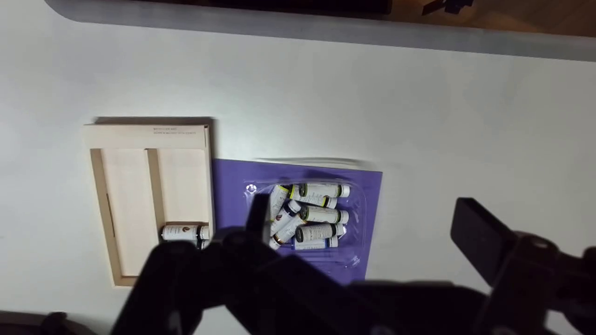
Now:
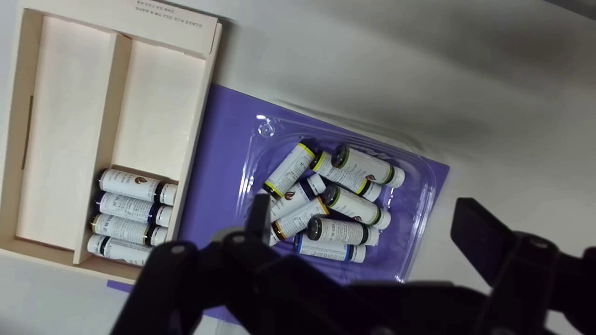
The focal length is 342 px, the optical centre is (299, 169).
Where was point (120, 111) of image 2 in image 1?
[161, 190]
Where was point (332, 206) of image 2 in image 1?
[307, 219]
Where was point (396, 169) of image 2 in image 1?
[343, 186]
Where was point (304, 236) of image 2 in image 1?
[295, 239]
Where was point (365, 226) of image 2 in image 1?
[332, 224]
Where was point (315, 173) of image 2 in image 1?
[292, 199]
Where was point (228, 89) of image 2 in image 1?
[223, 159]
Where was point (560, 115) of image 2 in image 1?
[452, 120]
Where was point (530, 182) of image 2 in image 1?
[441, 168]
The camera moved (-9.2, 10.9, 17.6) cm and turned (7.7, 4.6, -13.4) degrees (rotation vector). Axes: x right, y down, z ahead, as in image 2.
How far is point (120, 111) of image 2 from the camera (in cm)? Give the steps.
Match in image 1: (161, 190)
Lens distortion: small
Without the rotation = (161, 190) rotated by (-7.7, -4.6, 13.4) degrees = (120, 200)
Shift in y = 200 - 111 = 89 px
Pixels from centre = 200 - 169 = 31 px
Depth = (focal length * move down - pixels from centre * move ahead) / shift = (342 * 10.9 - 31 * 17.6) / 89 = (3727.8 - 545.6) / 89 = 3182.2 / 89 = 35.8 cm
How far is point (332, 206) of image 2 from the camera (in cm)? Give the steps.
Match in image 1: (307, 219)
Lens distortion: small
Without the rotation = (307, 219) rotated by (-7.7, -4.6, 13.4) degrees = (262, 264)
Shift in x = 262 - 332 = -70 px
Pixels from centre = 262 - 299 = -37 px
Depth = (focal length * move right - pixels from centre * move ahead) / shift = (342 * (-9.2) - (-37) * 17.6) / (-70) = (-3146.4 - (-651.2)) / (-70) = -2495.2 / (-70) = 35.6 cm
